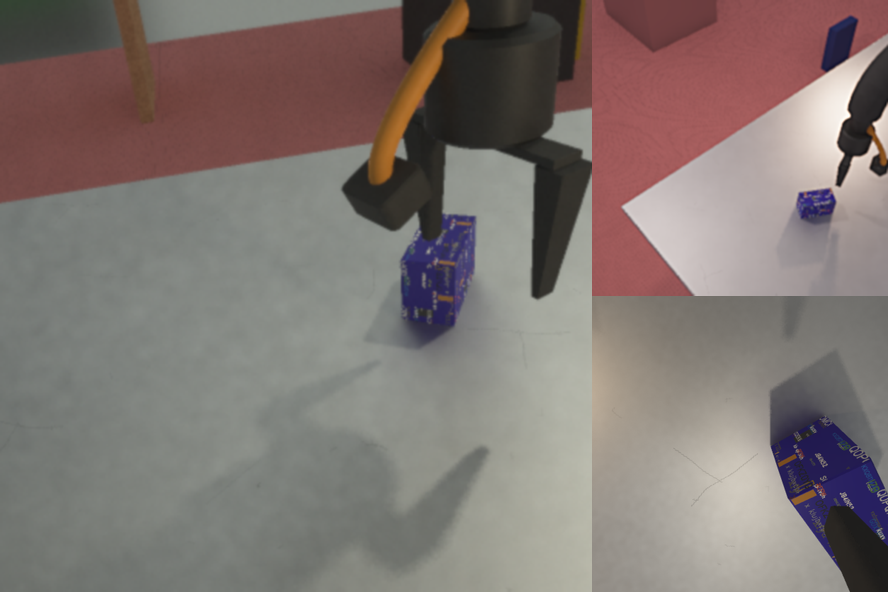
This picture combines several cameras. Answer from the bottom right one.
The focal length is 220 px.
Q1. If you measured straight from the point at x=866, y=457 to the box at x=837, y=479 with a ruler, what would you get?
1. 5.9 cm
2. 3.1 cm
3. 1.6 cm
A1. 3. 1.6 cm

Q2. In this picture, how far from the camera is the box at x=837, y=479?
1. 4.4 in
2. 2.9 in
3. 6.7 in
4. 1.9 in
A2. 1. 4.4 in

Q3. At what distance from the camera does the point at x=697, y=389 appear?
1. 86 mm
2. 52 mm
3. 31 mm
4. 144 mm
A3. 4. 144 mm

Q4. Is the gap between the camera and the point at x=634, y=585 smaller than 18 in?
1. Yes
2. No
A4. 1. Yes

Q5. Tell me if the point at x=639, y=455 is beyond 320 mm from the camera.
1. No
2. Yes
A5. 1. No

